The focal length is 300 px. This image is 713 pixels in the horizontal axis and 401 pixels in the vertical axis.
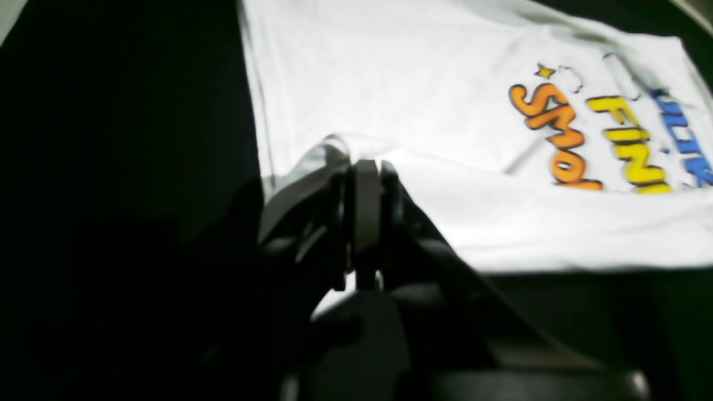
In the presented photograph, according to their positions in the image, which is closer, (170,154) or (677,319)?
(170,154)

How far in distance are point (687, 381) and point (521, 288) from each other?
0.571 ft

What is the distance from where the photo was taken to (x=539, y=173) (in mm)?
289

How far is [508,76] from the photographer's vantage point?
336 millimetres

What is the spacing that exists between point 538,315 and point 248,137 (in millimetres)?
252

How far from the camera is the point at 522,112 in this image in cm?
31.8

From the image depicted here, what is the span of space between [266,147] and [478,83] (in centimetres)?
23.1

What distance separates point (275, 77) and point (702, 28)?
832 mm

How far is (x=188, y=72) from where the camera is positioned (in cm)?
21.8

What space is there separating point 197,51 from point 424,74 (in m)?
0.198

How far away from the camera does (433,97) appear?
28.5cm

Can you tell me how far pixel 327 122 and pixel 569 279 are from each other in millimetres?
235

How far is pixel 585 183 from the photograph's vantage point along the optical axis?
0.997 ft

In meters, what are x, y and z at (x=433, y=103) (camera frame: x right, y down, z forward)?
(0.066, -0.093, 0.282)

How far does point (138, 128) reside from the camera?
0.629ft

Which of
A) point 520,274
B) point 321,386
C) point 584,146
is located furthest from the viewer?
point 584,146

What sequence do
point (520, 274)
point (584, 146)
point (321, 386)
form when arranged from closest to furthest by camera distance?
point (321, 386) → point (520, 274) → point (584, 146)

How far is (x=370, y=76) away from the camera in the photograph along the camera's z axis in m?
0.271

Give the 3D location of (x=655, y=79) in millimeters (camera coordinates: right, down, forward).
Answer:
(412, -175, 417)

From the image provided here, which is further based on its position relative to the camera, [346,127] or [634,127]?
[634,127]

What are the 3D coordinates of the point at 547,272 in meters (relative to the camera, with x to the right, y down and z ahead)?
(0.148, 0.055, 0.241)

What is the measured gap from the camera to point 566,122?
1.090ft

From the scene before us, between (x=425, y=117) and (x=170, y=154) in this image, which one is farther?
(x=425, y=117)
